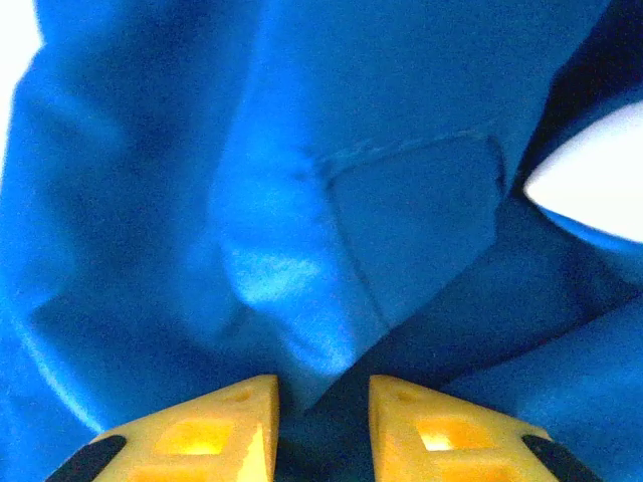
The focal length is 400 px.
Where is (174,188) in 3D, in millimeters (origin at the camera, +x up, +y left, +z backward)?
(13, 34, -91)

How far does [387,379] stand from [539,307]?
0.035 meters

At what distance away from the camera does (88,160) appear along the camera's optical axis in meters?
0.086

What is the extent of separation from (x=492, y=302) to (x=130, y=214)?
0.083m

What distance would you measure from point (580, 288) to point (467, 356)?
0.086 feet

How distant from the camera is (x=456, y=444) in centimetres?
7.2

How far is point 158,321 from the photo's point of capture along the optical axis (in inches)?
3.73

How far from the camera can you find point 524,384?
0.247 feet

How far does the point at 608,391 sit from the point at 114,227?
0.107 metres

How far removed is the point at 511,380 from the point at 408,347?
2.1 centimetres

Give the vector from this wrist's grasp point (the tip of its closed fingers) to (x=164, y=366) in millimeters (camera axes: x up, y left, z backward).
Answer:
(7, 38, 0)

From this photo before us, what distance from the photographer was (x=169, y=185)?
3.57 inches

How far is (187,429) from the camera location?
7.0cm

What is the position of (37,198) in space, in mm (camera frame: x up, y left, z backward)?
(10, 61, -84)

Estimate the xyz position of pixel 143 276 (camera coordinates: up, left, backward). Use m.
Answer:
(-0.008, 0.043, -0.094)

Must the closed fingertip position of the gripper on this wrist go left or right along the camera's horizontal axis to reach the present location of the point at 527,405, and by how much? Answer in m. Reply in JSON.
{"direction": "right", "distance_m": 0.038}

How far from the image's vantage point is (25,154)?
0.082m

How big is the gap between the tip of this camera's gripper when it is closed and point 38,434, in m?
0.076

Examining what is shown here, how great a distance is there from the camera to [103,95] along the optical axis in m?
0.083

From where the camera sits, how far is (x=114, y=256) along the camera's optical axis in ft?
0.302
